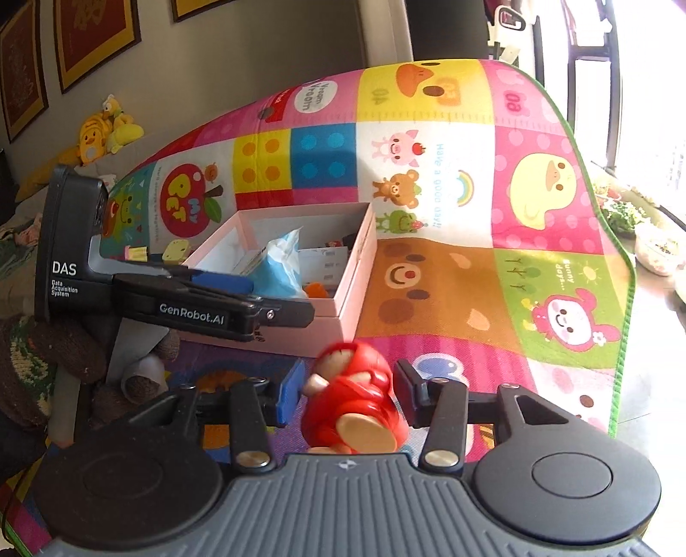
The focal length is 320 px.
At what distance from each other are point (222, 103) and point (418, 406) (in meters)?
1.447

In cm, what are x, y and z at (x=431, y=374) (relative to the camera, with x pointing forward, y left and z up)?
(25.1, -6.9, -7.1)

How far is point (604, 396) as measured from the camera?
0.255 meters

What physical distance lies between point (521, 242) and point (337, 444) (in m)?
0.434

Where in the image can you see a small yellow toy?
[176, 253]

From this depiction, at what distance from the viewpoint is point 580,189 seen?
393 mm

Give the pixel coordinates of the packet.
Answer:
(279, 266)

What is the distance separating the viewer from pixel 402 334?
11.65 inches

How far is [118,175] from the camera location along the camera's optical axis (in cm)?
110.1

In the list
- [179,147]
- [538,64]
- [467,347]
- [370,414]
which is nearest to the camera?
[370,414]

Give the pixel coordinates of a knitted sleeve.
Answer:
[26, 364]

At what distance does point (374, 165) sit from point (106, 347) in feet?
1.323

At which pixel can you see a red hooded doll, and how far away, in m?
(352, 407), 0.108 m

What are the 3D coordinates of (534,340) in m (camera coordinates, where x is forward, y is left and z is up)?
(0.321, -0.216, -0.059)

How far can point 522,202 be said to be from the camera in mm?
424

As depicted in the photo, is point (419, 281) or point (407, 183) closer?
point (419, 281)

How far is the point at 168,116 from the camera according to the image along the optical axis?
1.146 m

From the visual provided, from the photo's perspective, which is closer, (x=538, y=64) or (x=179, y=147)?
(x=179, y=147)

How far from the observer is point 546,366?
288mm

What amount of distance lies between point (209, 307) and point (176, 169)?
1.601ft

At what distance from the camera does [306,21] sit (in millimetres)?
918

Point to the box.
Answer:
(352,274)
